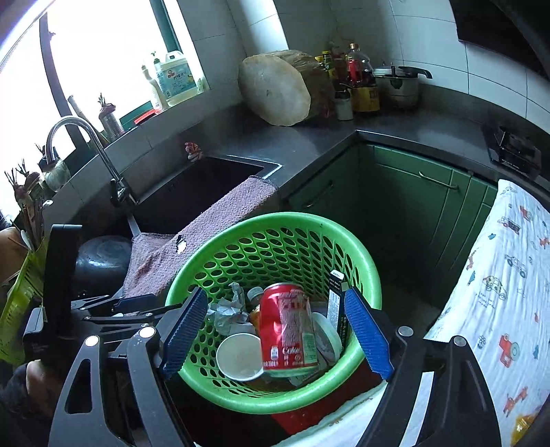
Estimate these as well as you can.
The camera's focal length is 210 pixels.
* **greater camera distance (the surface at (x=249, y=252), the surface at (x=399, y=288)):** The surface at (x=399, y=288)
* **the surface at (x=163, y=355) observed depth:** 63 millimetres
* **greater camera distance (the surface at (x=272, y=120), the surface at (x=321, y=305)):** The surface at (x=272, y=120)
